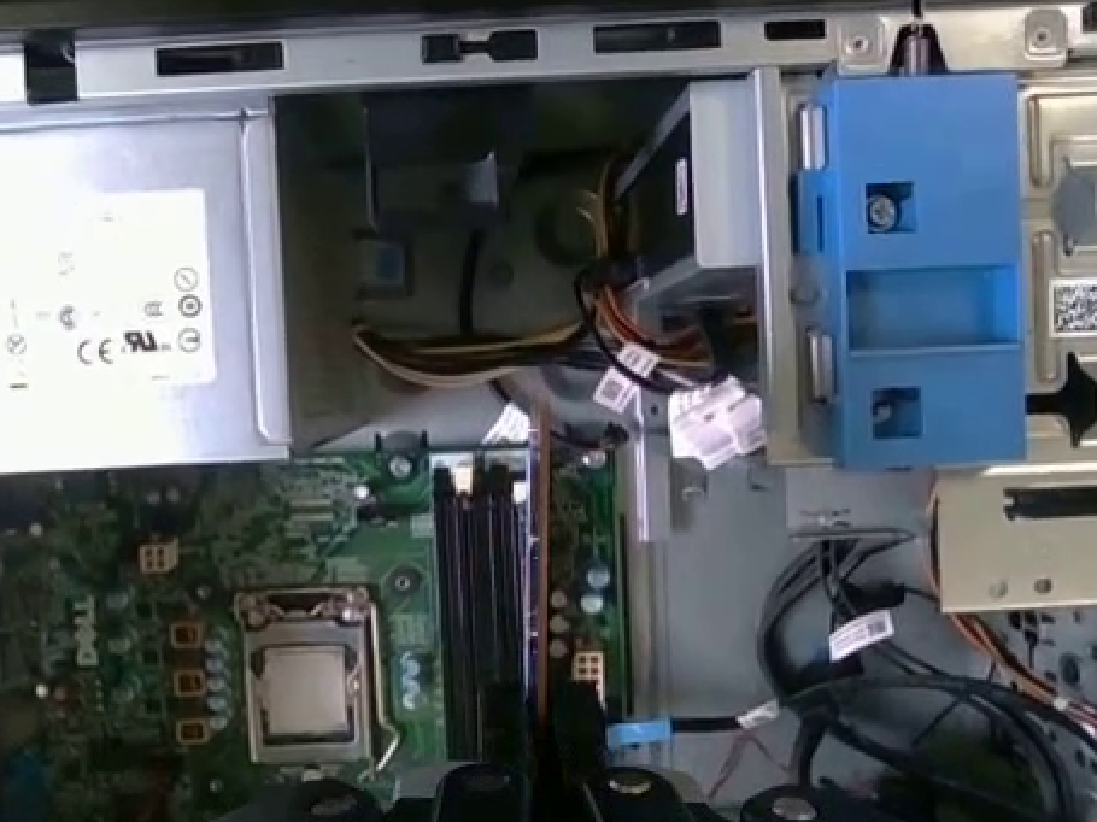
In real life, the blue drive bracket is about 8.1cm long.
